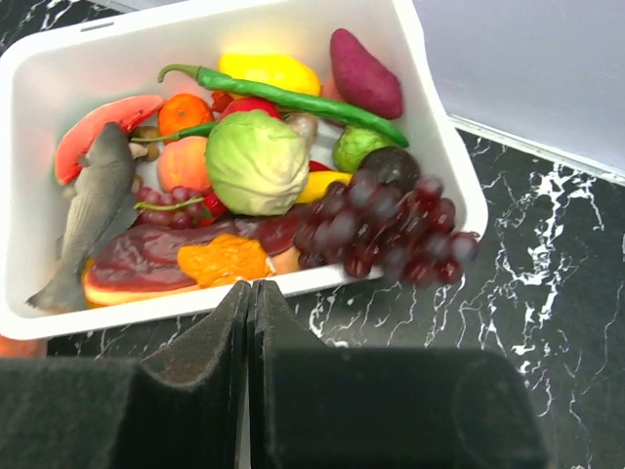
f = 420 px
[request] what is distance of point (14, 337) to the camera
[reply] About 12.5 in.
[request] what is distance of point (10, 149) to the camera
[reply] About 14.9 in.
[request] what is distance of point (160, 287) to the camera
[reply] About 15.4 in.
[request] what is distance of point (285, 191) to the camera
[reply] About 14.6 in.
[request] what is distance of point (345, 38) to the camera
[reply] About 17.7 in.
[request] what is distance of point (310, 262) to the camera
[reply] About 14.5 in.
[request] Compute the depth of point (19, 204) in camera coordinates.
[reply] About 14.7 in.
